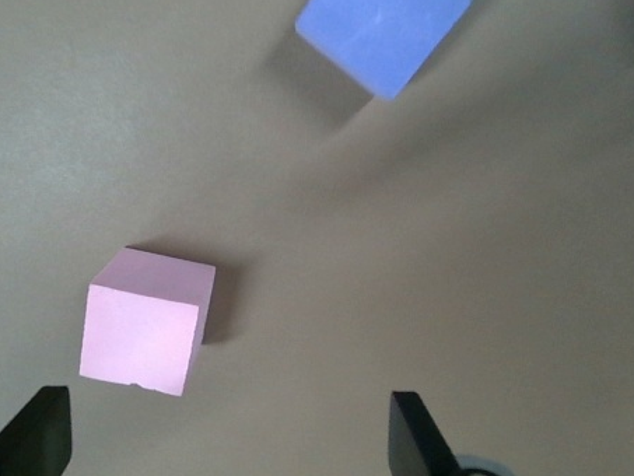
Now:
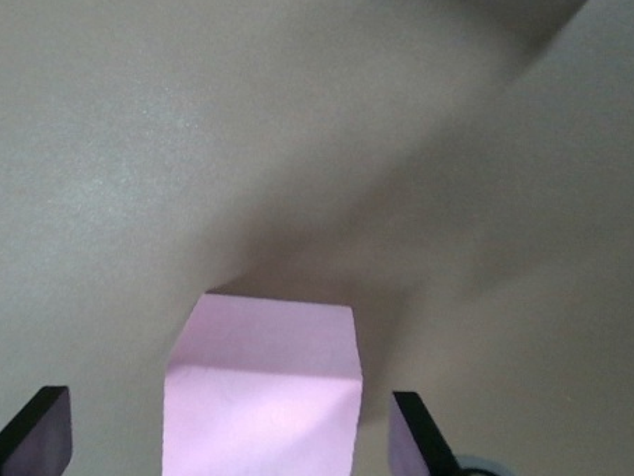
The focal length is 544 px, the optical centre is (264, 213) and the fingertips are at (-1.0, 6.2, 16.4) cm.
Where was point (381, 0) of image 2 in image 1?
[248, 81]
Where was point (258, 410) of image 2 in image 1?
[141, 317]
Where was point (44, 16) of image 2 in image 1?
[37, 58]
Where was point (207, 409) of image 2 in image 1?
[112, 314]
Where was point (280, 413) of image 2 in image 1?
[154, 320]
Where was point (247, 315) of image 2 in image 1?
[147, 263]
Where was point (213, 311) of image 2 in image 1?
[127, 258]
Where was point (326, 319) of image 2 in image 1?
[198, 271]
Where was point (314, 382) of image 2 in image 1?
[177, 305]
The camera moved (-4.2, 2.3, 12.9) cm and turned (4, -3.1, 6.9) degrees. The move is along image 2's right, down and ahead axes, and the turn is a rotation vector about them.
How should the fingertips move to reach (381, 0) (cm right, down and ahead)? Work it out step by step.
In image 1: (248, 81)
Lens distortion: small
Without the rotation = (248, 81) rotated by (-4, 3.1, -6.9) degrees = (264, 122)
Disparity in y = 122 - 0 = 122 px
Pixels from centre = 122 - 213 = -91 px
Depth = (focal length * move down - pixels from centre * move ahead) / disparity = (544 * 2.3 - (-91) * 12.9) / 122 = (1251.2 - (-1173.9)) / 122 = 2425.1 / 122 = 19.9 cm
Right of the camera = (x - centre x) * depth / focal length = (381 - 264) * 19.9 / 544 = 4.3 cm
Down from the camera = (y - centre y) * depth / focal length = (0 - 213) * 19.9 / 544 = -7.8 cm
From the fingertips = (right, down, depth) - fingertips = (4.3, -7.8, 19.9) - (-1.0, 6.2, 16.4) = (5.3, -14.0, 3.5) cm
Between the fingers? no
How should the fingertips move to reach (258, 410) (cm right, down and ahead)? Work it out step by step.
In image 1: (141, 317)
Lens distortion: small
Without the rotation = (141, 317) rotated by (-4, 3.1, -6.9) degrees = (185, 368)
Disparity in x = 185 - 258 = -73 px
Pixels from centre = 185 - 264 = -79 px
Depth = (focal length * move right - pixels from centre * move ahead) / disparity = (544 * (-4.2) - (-79) * 12.9) / (-73) = (-2284.8 - (-1019.1)) / (-73) = -1265.7 / (-73) = 17.3 cm
Right of the camera = (x - centre x) * depth / focal length = (258 - 264) * 17.3 / 544 = -0.2 cm
Down from the camera = (y - centre y) * depth / focal length = (410 - 213) * 17.3 / 544 = 6.3 cm
From the fingertips = (right, down, depth) - fingertips = (-0.2, 6.3, 17.3) - (-1.0, 6.2, 16.4) = (0.8, 0.1, 0.9) cm
Between the fingers? maybe
